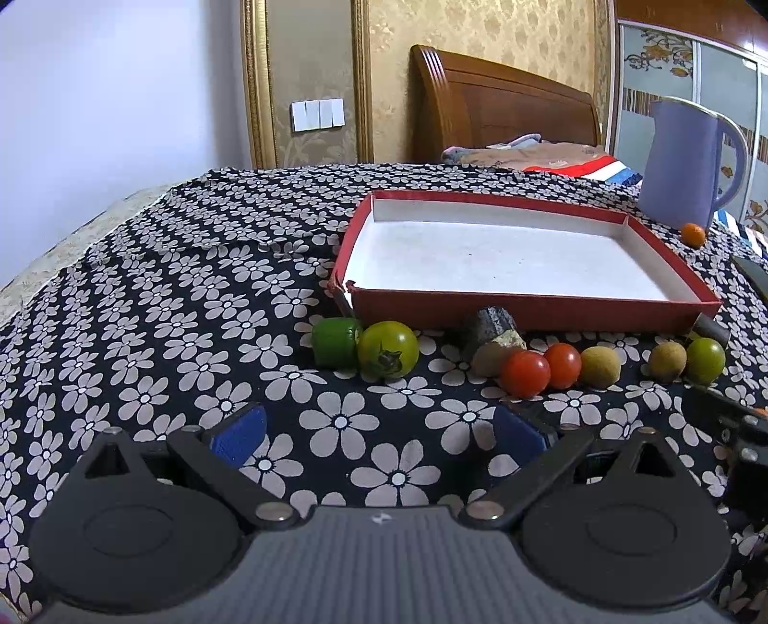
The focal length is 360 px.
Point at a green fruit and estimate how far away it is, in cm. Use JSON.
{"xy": [388, 347], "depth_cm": 19.2}
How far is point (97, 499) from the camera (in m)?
0.05
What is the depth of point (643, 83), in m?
2.10
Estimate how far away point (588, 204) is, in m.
0.50
